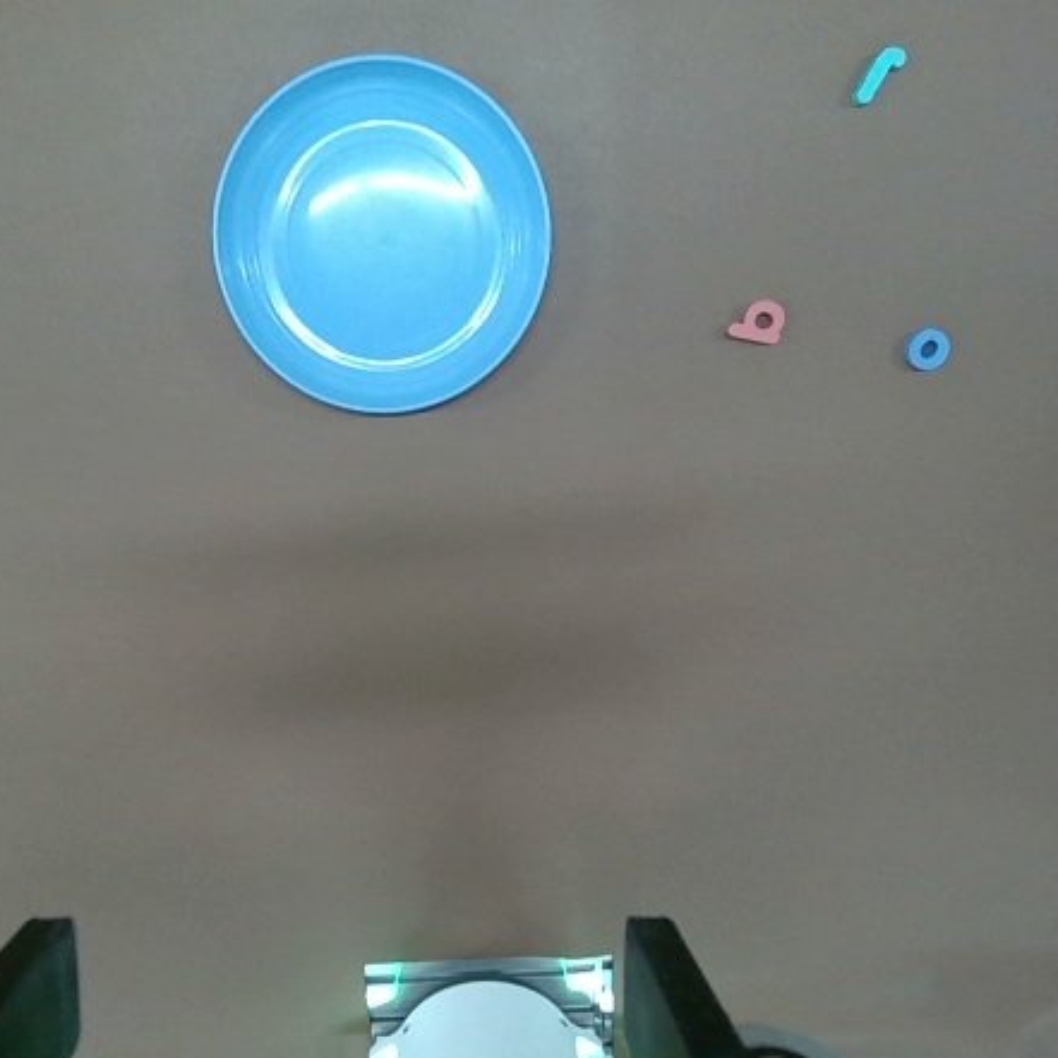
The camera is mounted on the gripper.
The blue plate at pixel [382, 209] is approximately 197 millimeters in width.
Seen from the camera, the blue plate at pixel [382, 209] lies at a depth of 553 millimeters.
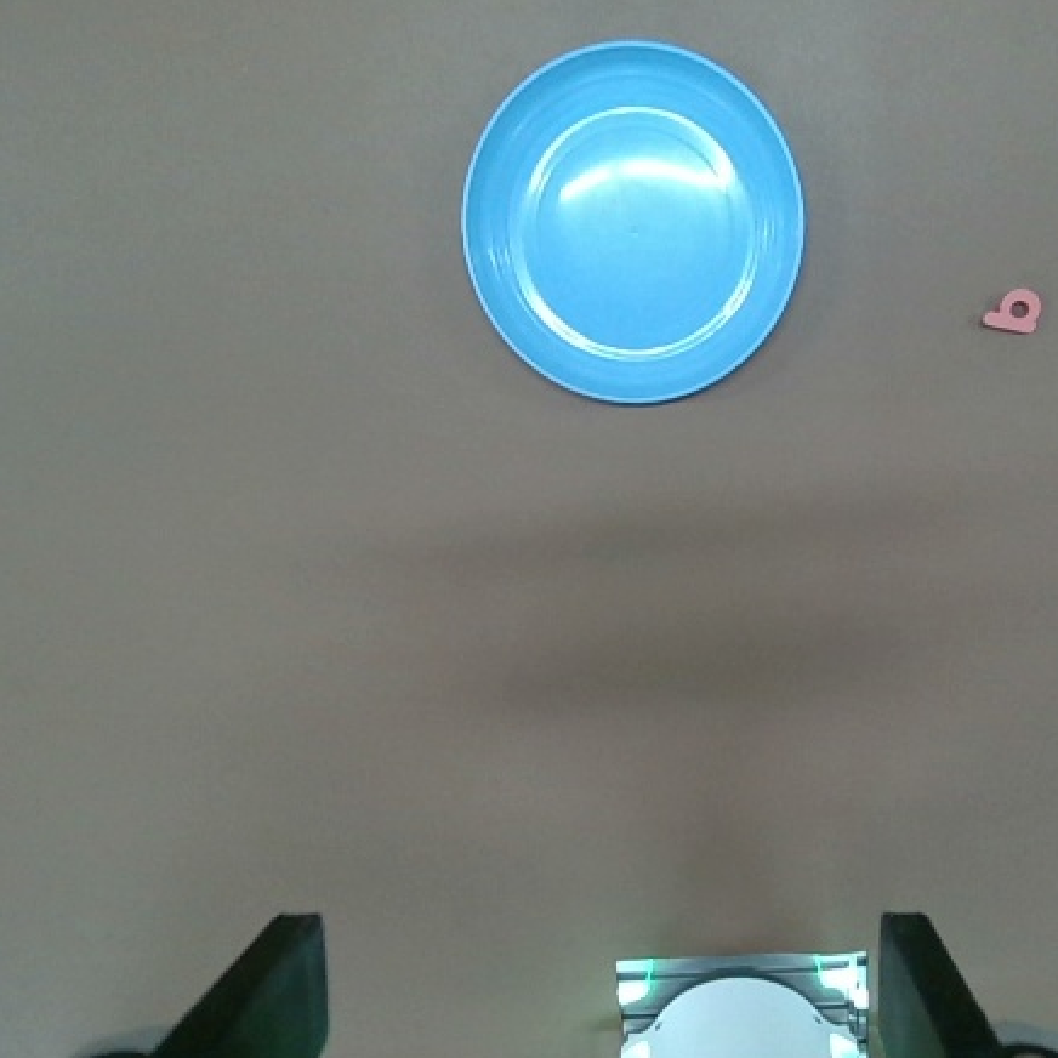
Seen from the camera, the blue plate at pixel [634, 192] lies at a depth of 552 millimeters.
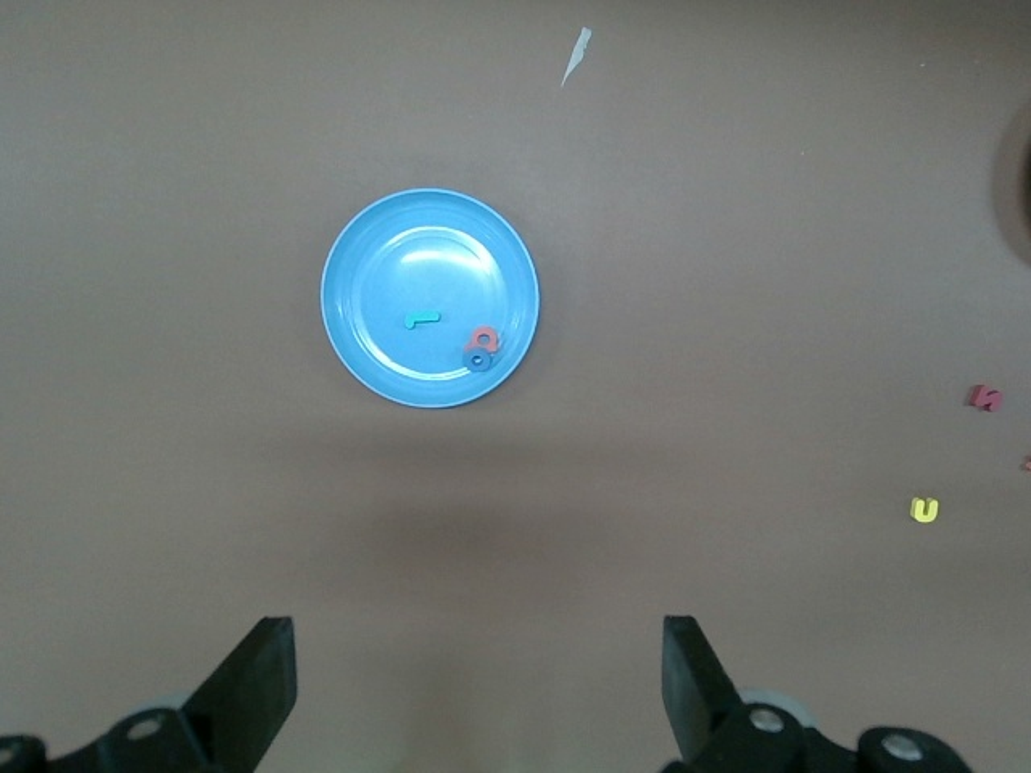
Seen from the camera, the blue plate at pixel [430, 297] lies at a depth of 583 millimeters.
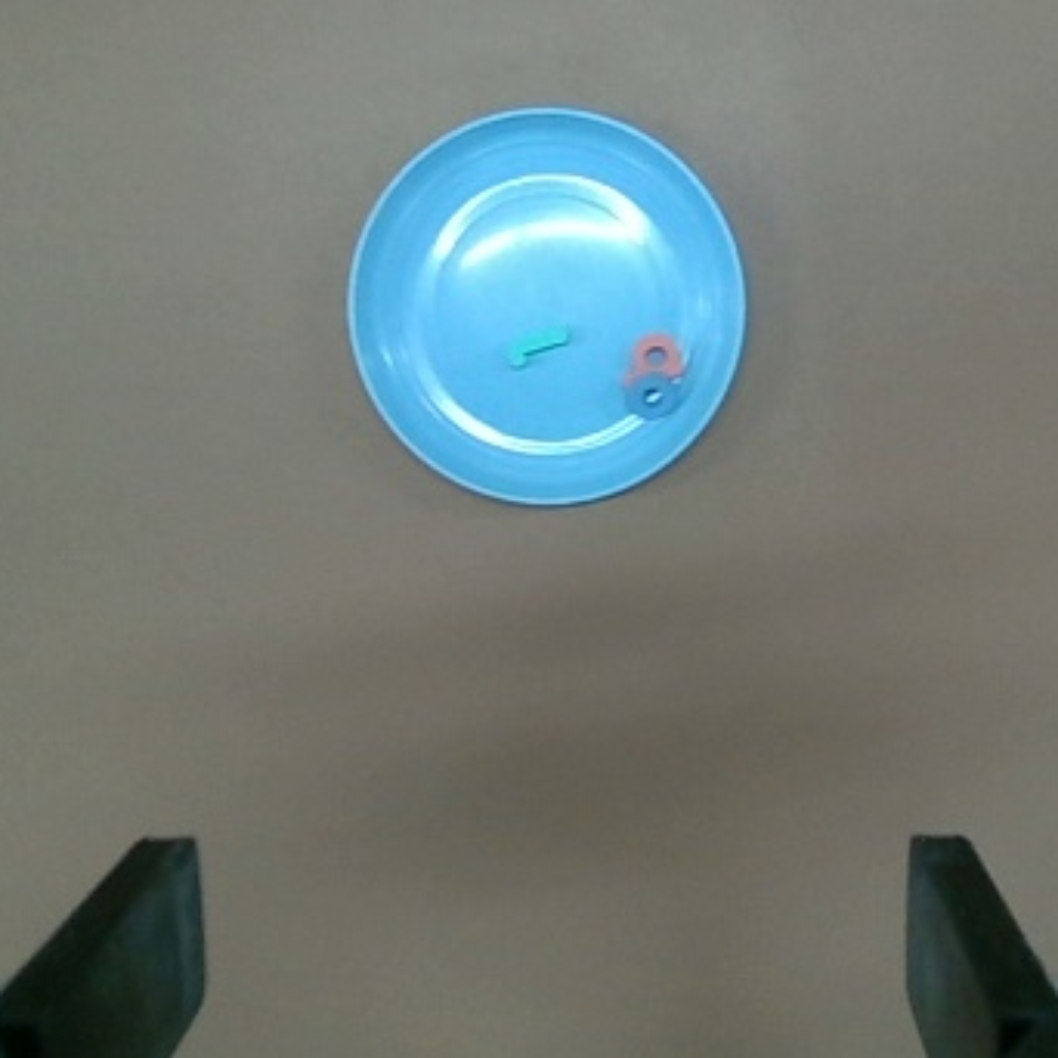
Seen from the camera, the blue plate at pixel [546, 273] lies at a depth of 617 millimeters.
